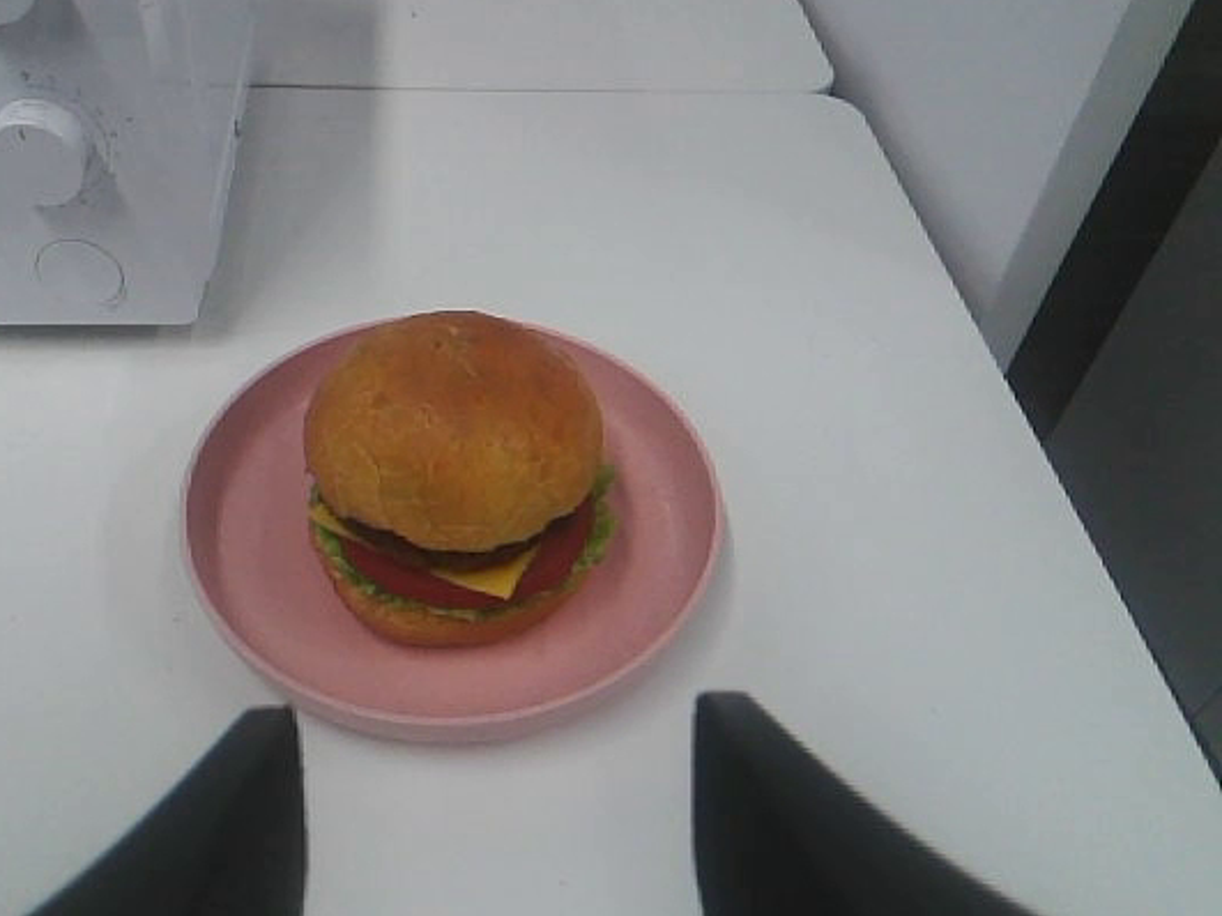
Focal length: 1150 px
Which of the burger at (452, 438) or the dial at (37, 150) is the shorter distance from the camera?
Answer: The burger.
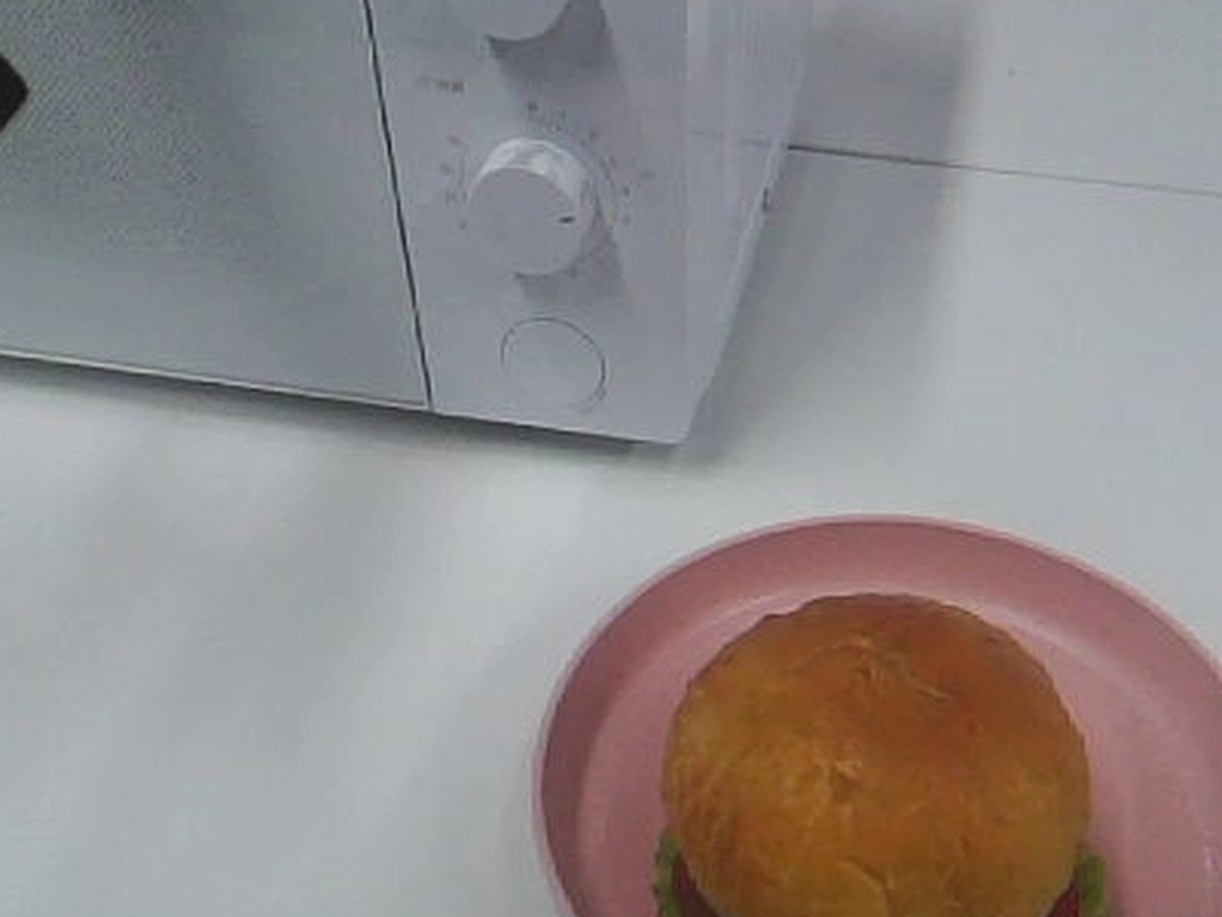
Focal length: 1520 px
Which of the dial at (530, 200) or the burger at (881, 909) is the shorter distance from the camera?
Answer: The burger.
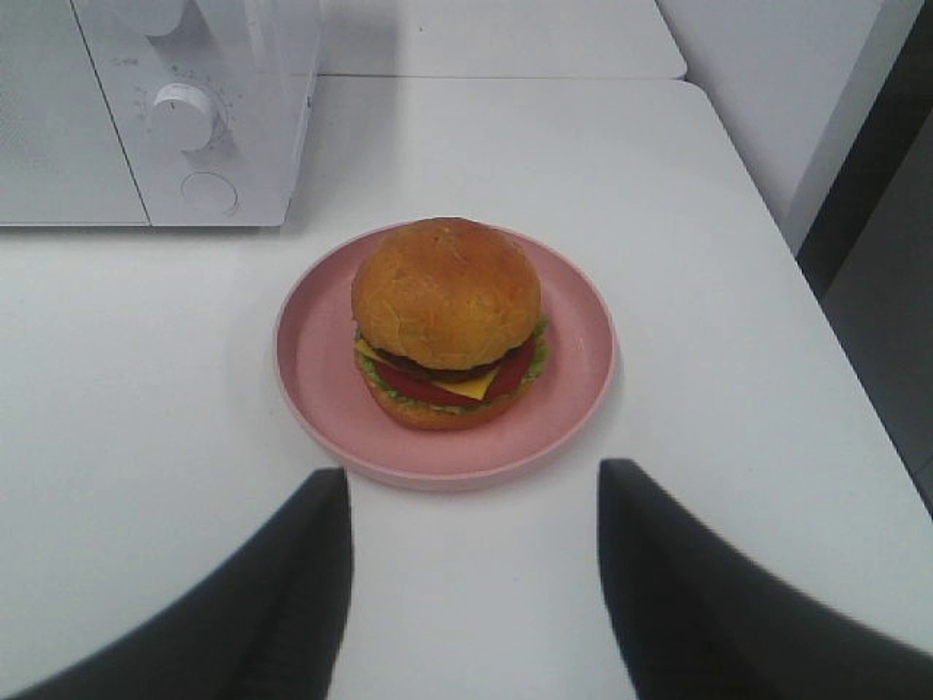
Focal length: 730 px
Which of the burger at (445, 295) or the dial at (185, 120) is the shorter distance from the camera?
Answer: The burger.
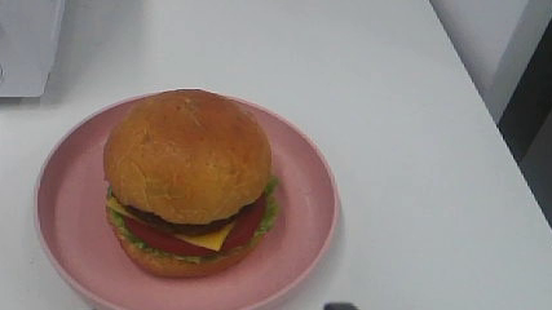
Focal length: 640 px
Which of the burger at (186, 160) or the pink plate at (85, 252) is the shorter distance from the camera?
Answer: The burger.
